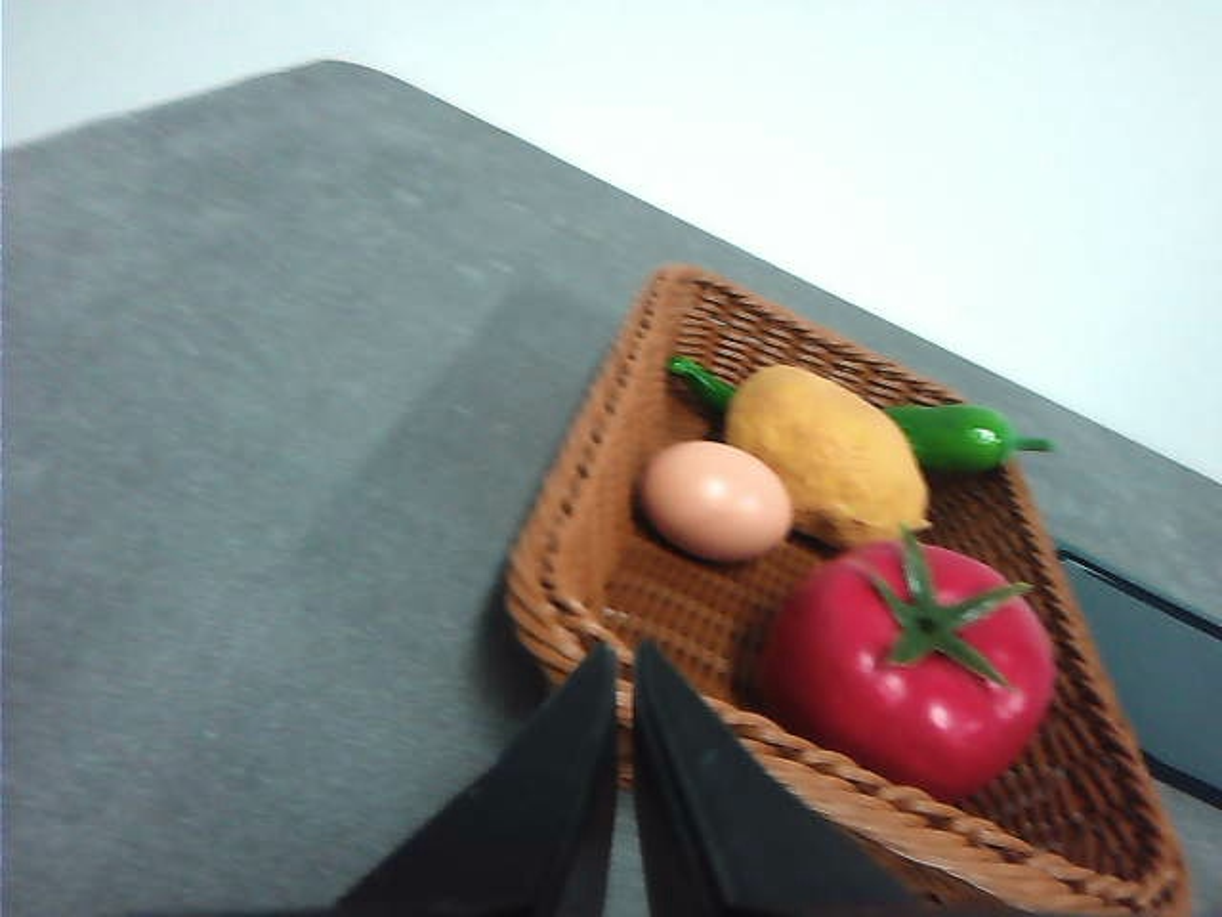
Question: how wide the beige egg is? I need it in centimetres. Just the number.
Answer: 5.8

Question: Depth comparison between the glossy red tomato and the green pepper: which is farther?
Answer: green pepper

